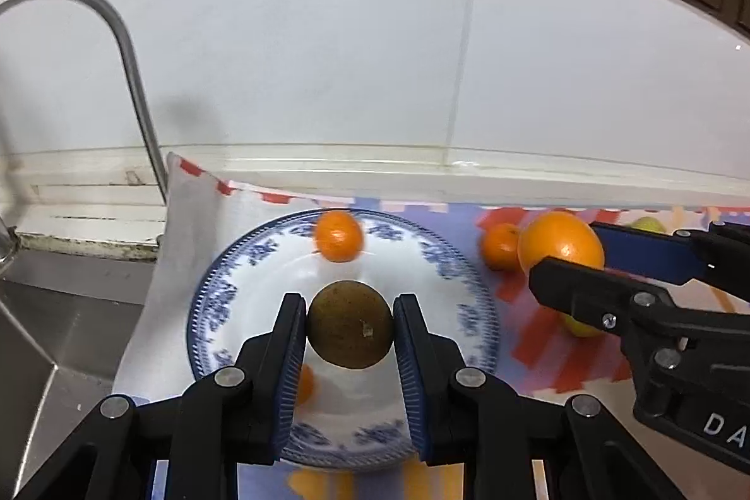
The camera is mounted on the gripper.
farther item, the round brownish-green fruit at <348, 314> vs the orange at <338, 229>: the orange
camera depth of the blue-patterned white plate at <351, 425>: 0.207 meters
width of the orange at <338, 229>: 0.039 meters
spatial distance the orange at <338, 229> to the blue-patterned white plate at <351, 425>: 0.147 meters
